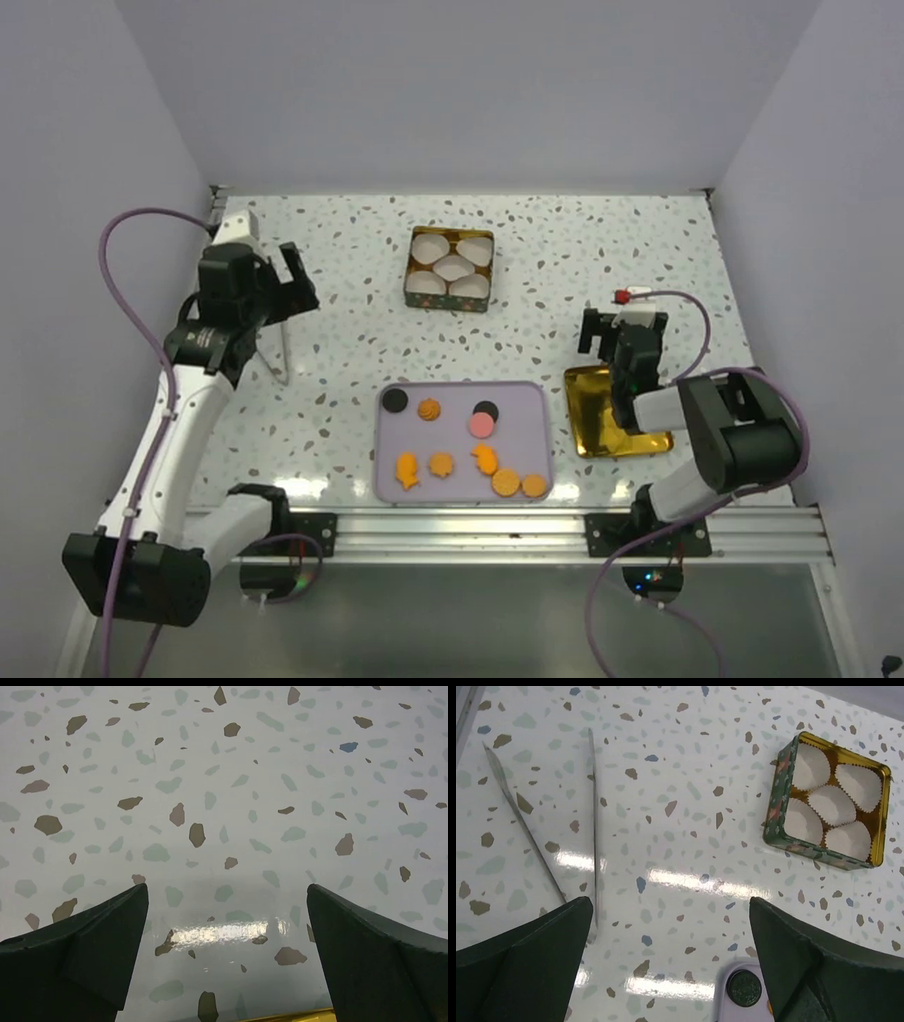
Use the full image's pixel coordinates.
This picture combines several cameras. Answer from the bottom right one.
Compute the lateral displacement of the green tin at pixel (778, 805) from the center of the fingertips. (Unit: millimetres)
Right by 147 mm
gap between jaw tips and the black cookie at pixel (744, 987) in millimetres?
273 mm
